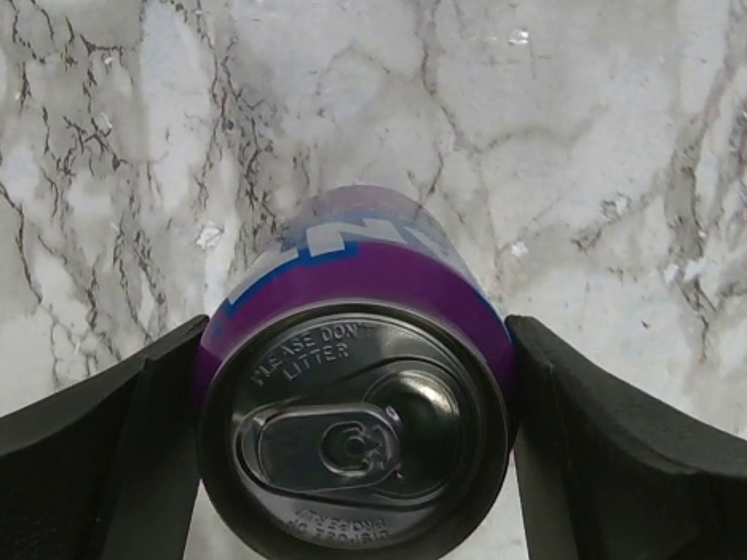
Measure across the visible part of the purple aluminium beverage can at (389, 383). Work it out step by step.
Physical size ≈ 5.9 cm
Edges: (195, 383), (513, 383)
Size in the image = 513 − 195 = 318 px
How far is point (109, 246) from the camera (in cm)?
23.9
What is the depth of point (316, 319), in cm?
10.5
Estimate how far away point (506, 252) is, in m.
0.255
